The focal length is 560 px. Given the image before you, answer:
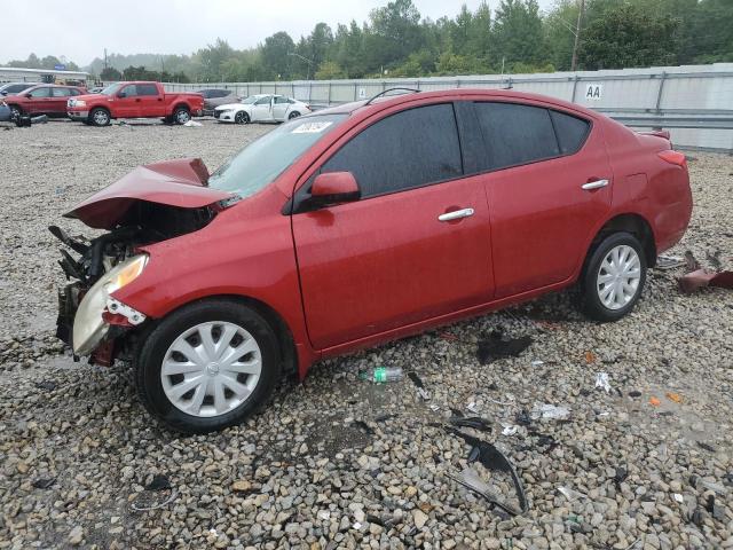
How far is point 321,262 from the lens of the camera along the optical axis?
2.96 metres

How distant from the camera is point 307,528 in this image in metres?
2.34

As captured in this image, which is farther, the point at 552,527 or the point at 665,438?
the point at 665,438

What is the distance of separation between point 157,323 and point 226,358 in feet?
1.24

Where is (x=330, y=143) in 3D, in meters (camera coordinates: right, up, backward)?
(-0.20, 0.73, -3.12)

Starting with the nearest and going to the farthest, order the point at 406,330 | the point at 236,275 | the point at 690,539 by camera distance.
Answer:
the point at 690,539
the point at 236,275
the point at 406,330

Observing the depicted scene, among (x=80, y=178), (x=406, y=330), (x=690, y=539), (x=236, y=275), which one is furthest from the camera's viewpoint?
(x=80, y=178)

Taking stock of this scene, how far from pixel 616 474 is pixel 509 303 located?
4.40 ft

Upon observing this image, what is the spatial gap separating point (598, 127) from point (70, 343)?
3670 mm

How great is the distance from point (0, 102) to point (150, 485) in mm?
25013

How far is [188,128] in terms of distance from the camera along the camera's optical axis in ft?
74.1

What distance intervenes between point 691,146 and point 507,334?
43.0 ft

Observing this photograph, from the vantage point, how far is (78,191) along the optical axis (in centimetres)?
940

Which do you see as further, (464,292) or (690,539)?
(464,292)

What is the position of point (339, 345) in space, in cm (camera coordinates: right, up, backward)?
(-15, -40, -317)

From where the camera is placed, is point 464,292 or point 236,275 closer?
point 236,275

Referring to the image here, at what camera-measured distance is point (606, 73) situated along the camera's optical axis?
16.9 metres

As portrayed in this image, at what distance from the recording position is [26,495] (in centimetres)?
252

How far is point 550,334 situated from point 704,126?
11.7 meters

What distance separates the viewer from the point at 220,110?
26.1 meters

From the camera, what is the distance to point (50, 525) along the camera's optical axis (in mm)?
2357

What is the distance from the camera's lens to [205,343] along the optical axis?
281 cm

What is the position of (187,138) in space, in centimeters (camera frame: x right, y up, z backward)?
(-595, 455, -1870)
